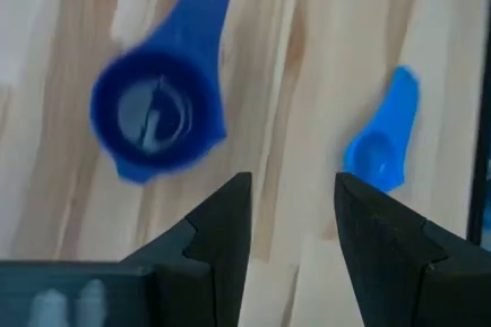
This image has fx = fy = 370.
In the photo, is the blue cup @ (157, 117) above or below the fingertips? above
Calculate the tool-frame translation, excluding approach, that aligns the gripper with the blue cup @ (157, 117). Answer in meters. 0.081m left, 0.021m down
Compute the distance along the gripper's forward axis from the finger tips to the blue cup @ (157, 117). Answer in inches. 5.2in
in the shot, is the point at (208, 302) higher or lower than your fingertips lower
